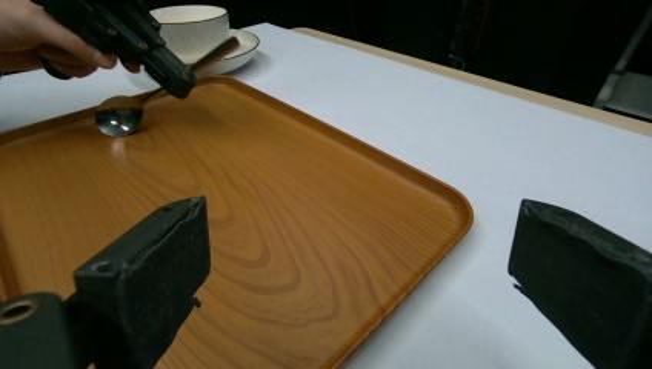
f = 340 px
1. depth from camera for the spot at x=548, y=211
The camera is separated from the spot at x=548, y=211 by 8.1 cm.
2. depth from camera for the spot at x=435, y=271
The camera is separated from the spot at x=435, y=271 by 21.4 cm.
3. depth from camera for the table @ x=463, y=139
The camera is separated from the table @ x=463, y=139 by 33.5 cm.
4. depth from camera for the spot at x=66, y=202
The camera is separated from the spot at x=66, y=202 by 26.3 cm.
5. depth from camera for the tray @ x=308, y=216
The camera is separated from the tray @ x=308, y=216 by 24.8 cm.
6. depth from camera for the spot at x=466, y=212
The camera is separated from the spot at x=466, y=212 by 24.1 cm.
